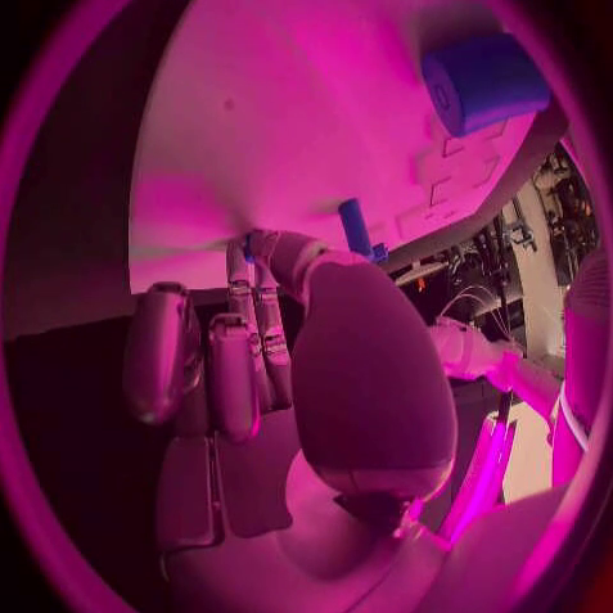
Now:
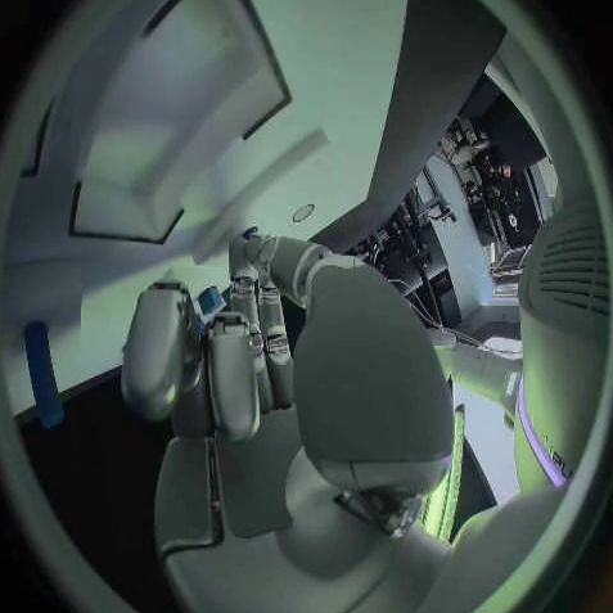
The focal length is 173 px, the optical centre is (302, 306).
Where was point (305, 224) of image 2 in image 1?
[442, 220]
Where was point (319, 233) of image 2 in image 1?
[440, 229]
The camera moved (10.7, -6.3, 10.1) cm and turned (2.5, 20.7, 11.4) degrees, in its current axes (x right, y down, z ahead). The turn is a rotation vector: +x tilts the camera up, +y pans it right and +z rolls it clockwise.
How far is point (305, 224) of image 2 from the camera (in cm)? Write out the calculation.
Match in image 1: (442, 220)
Lens distortion: too large to triangulate
Depth by eye ~ 17.6 cm
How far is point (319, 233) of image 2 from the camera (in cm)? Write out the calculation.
Match in image 1: (440, 229)
Lens distortion: too large to triangulate
Depth by eye ~ 24.0 cm
